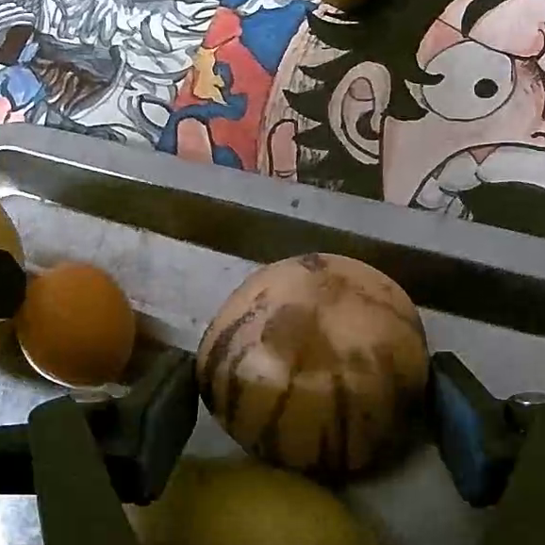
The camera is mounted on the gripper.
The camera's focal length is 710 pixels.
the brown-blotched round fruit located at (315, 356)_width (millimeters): 43
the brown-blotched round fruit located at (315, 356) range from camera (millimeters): 125
